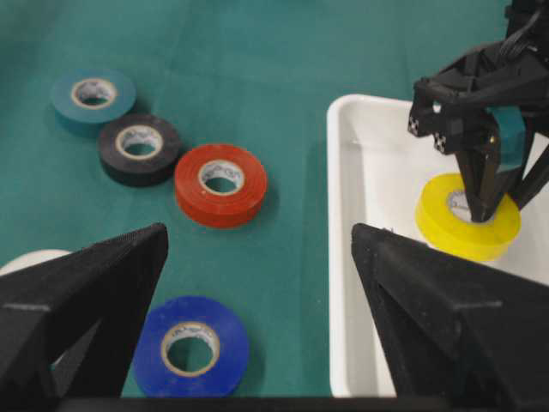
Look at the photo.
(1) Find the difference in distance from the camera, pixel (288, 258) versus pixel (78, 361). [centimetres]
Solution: about 30.3 cm
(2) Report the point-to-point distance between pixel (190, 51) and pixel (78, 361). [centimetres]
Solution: about 46.8 cm
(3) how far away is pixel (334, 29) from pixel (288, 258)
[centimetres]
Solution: about 30.0 cm
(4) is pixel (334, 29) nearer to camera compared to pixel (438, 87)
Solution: no
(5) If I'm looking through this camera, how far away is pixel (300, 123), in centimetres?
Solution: about 50.9 cm
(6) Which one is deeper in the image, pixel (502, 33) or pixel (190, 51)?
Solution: pixel (502, 33)
